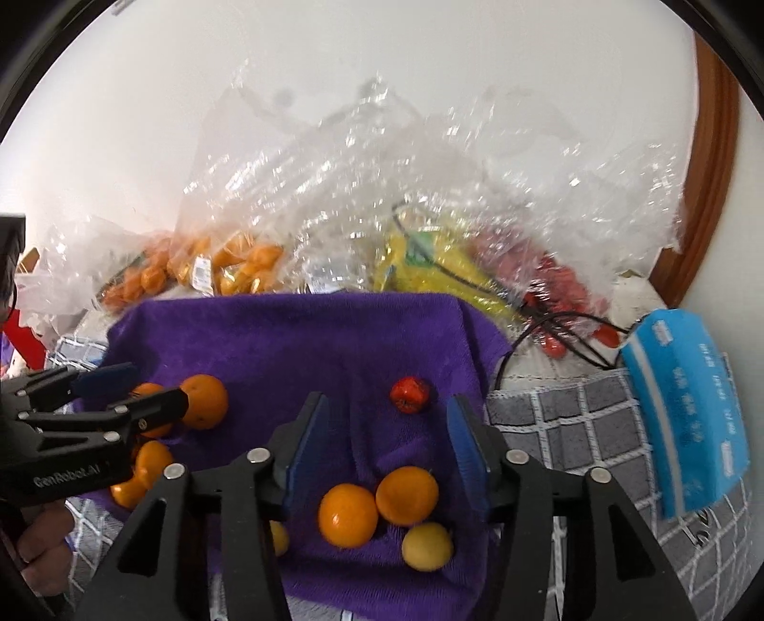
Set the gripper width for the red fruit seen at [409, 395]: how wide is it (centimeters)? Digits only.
2.5
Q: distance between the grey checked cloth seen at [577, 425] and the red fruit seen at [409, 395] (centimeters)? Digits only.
12.7
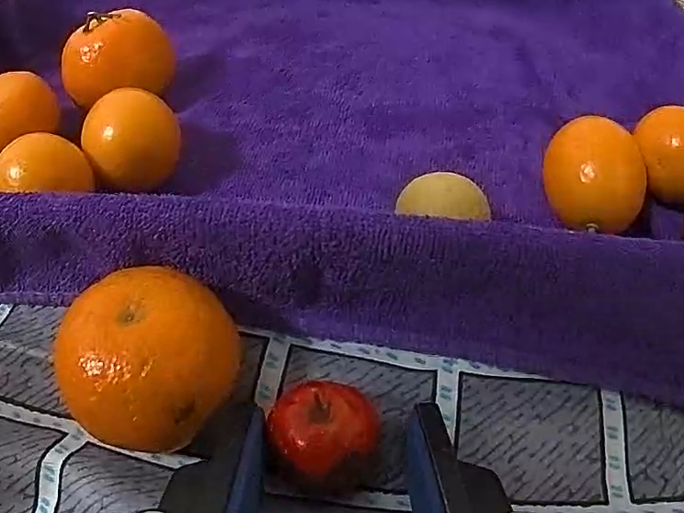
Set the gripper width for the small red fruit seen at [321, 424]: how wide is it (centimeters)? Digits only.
2.3
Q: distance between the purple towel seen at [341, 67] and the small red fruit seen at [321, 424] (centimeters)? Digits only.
15.9
